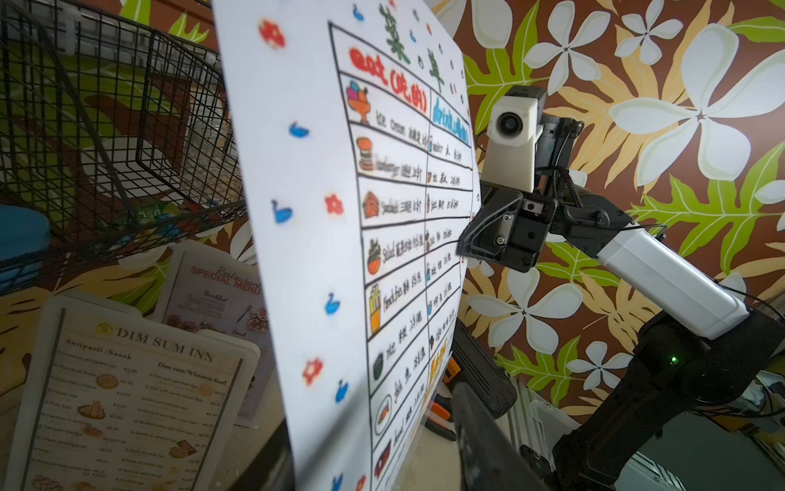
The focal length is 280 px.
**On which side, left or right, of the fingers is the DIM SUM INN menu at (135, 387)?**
left

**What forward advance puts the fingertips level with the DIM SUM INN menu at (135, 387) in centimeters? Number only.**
10.5

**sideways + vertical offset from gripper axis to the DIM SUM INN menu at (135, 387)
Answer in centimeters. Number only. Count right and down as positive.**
(-23.3, 13.5)

